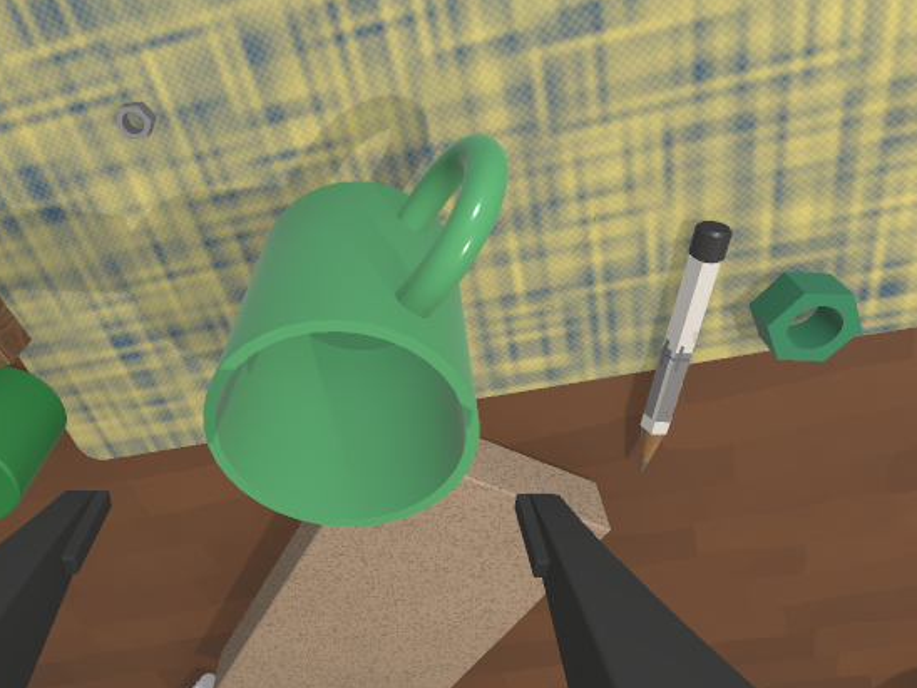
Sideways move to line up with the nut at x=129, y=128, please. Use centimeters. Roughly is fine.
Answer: left by 6 cm
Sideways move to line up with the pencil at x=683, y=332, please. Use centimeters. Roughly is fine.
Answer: right by 11 cm
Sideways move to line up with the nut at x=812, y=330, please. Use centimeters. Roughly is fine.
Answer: right by 16 cm
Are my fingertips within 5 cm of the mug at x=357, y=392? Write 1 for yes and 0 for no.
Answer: 0
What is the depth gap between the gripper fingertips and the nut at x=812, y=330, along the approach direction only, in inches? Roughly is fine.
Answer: about 4 in
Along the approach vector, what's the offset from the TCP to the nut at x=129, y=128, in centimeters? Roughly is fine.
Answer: about 10 cm
